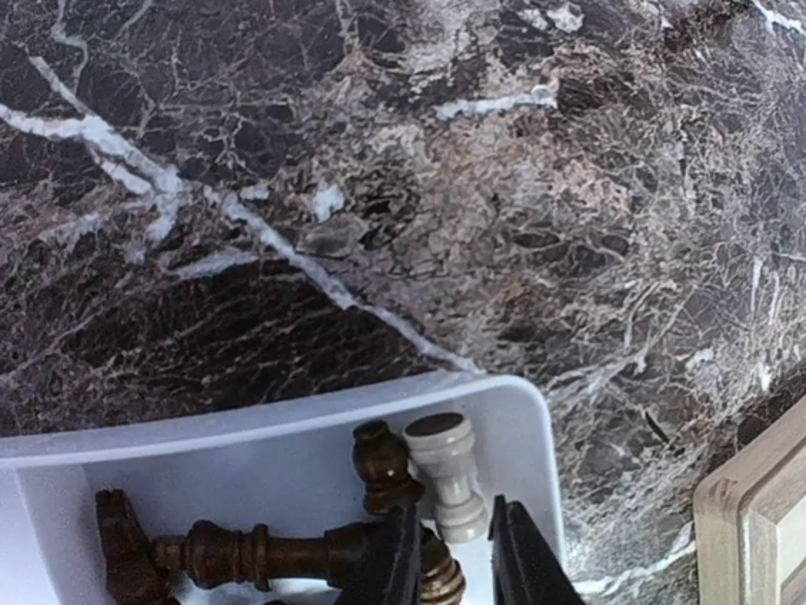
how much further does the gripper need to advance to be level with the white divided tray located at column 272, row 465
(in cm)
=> approx. 1.0 cm
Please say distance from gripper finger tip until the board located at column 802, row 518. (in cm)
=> approx. 15.6 cm
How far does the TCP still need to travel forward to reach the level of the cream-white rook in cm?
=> approx. 1.3 cm
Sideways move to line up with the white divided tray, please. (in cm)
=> 4.1 cm left
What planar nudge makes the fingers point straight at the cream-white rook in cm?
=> 0.4 cm left, 1.2 cm up
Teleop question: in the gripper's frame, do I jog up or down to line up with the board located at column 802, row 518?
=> down
